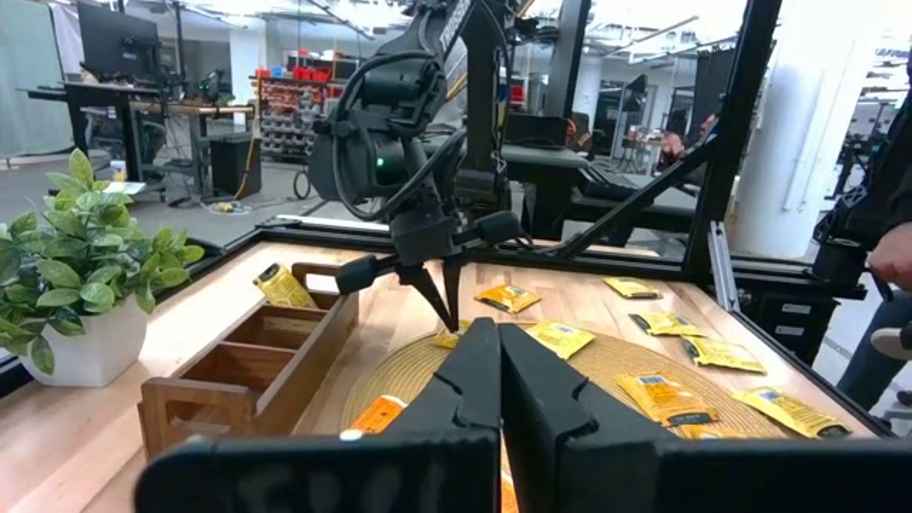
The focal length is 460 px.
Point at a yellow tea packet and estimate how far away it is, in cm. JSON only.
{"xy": [720, 354], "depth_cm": 55.6}
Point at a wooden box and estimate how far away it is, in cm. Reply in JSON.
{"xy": [238, 392], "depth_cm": 29.8}
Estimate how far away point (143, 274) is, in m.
0.406
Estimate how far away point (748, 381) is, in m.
0.506
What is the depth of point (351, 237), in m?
0.816
